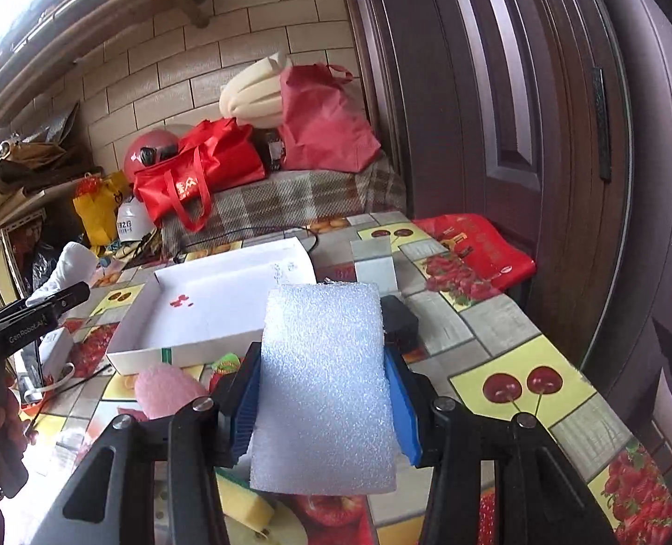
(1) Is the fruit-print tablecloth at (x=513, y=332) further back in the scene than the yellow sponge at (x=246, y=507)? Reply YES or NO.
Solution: YES.
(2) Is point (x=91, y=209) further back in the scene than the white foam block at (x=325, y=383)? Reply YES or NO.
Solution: YES.
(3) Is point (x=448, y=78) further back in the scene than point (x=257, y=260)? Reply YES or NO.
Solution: YES.
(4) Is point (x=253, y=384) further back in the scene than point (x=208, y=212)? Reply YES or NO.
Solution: NO.
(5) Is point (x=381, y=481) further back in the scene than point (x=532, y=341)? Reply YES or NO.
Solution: NO.
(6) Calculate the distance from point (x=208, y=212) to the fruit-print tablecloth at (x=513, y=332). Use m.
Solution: 0.718
